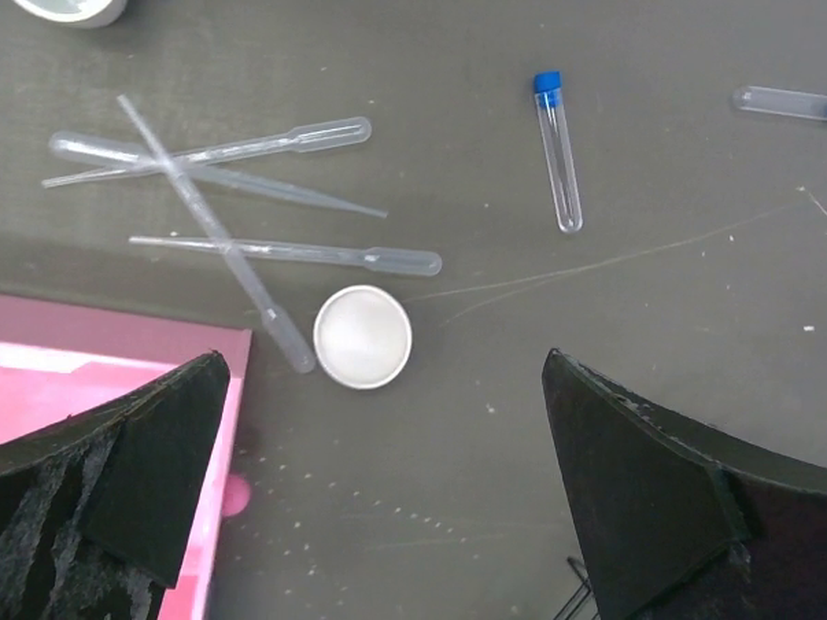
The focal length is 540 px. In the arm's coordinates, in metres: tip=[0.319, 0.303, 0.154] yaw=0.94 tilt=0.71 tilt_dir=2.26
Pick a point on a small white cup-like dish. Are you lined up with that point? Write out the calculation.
Small white cup-like dish: at (362, 335)
Going straight down, the gripper lands at: (331, 283)
Offset right in the image ~ 0.015 m
Offset up in the image ~ -0.026 m
Image right, in the arm's axes = (cos(yaw), sin(yaw)) = (cos(0.94), sin(0.94)) = (0.590, 0.808)
Image up, in the arm's axes = (-sin(yaw), cos(yaw)) = (-0.808, 0.590)
Move = offset right * image right + offset up * image up = 0.015 * (0.590, 0.808) + (-0.026) * (-0.808, 0.590) = (0.030, -0.003) m
Target = tip + move = (0.319, 0.303) + (0.030, -0.003) = (0.349, 0.300) m
Length of the move = sqrt(0.030**2 + (-0.003)**2) = 0.030 m
Lined up (within 0.02 m)? 0.030 >= 0.02, so no
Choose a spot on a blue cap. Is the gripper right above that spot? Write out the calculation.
Blue cap: at (549, 81)
Going straight down, the gripper lands at: (331, 283)
Offset right in the image ~ 0.111 m
Offset up in the image ~ 0.104 m
Image right, in the arm's axes = (cos(yaw), sin(yaw)) = (cos(0.94), sin(0.94)) = (0.590, 0.808)
Image up, in the arm's axes = (-sin(yaw), cos(yaw)) = (-0.808, 0.590)
Move = offset right * image right + offset up * image up = 0.111 * (0.590, 0.808) + 0.104 * (-0.808, 0.590) = (-0.019, 0.151) m
Target = tip + move = (0.319, 0.303) + (-0.019, 0.151) = (0.300, 0.454) m
Length of the move = sqrt((-0.019)**2 + 0.151**2) = 0.152 m
Lined up (within 0.02 m)? 0.152 >= 0.02, so no
